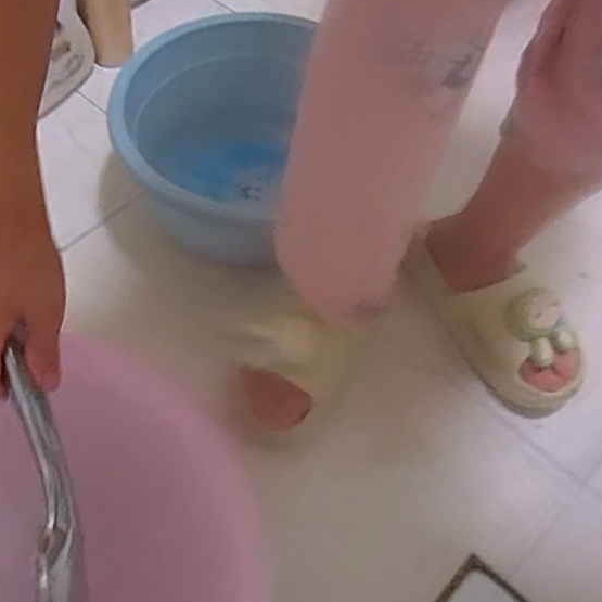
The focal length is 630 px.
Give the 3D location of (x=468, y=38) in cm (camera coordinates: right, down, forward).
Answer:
(9.6, -15.7, 43.3)

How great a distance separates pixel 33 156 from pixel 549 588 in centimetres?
59.9

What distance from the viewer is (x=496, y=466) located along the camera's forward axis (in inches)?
27.16

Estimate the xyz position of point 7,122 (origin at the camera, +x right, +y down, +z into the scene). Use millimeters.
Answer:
(-164, -98, 336)

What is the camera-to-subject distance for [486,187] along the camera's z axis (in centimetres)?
67.9

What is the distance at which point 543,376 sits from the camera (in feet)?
2.310

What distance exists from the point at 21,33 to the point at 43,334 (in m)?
0.166

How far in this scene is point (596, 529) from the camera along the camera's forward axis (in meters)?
0.675

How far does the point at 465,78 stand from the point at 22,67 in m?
0.284

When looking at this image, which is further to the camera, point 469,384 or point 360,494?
point 469,384

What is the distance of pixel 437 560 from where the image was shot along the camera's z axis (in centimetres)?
62.9

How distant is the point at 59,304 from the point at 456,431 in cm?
47.9

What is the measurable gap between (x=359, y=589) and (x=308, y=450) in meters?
0.140

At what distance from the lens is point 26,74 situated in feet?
1.116

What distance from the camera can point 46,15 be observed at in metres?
0.343

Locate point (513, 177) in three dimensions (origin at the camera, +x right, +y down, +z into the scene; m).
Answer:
(0.186, -0.108, 0.641)

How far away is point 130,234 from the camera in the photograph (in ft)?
2.599

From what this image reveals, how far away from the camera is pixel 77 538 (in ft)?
1.160

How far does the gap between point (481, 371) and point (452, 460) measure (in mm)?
106

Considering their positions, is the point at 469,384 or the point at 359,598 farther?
the point at 469,384
